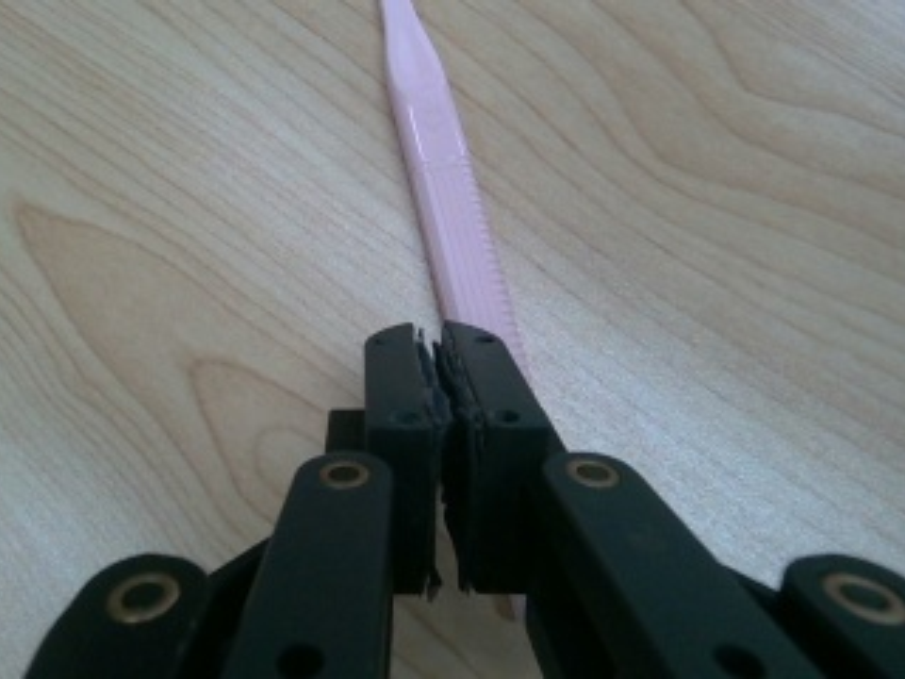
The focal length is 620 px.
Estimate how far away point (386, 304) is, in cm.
12.3
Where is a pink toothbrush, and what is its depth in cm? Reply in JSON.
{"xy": [470, 284], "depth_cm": 11.7}
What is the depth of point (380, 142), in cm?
13.3
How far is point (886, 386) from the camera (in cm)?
11.0
